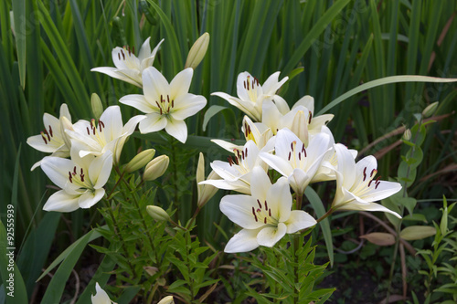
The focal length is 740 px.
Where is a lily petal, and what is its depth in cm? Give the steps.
Position in the image: (61, 202)
Opposite edges: (45, 204), (77, 201)
Size in the image = √((77 − 45)² + (204 − 201)²) = 32 px
Real size ≈ 5.6 cm
Distance = focal length × real size ÷ size in the image = 740 × 5.6 ÷ 32 = 129.5 cm
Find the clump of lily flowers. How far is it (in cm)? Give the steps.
Position in the image: (289, 160)
Opposite edges: (214, 94), (398, 216)
Size in the image = √((398 − 214)² + (216 − 94)²) = 221 px
Real size ≈ 35.8 cm
Distance = focal length × real size ÷ size in the image = 740 × 35.8 ÷ 221 = 119.9 cm
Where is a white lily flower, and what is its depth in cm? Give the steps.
Position in the image: (263, 214)
Opposite edges: (224, 249), (292, 200)
Size in the image = √((292 − 224)² + (249 − 200)²) = 84 px
Real size ≈ 13.4 cm
Distance = focal length × real size ÷ size in the image = 740 × 13.4 ÷ 84 = 118.0 cm
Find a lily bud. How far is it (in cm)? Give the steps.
Position in the image: (203, 187)
Opposite edges: (201, 152), (204, 204)
Size in the image = √((204 − 201)² + (204 − 152)²) = 52 px
Real size ≈ 9.3 cm
Distance = focal length × real size ÷ size in the image = 740 × 9.3 ÷ 52 = 132.3 cm
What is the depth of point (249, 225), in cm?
119.2
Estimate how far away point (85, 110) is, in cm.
166.9
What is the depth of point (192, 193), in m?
1.73
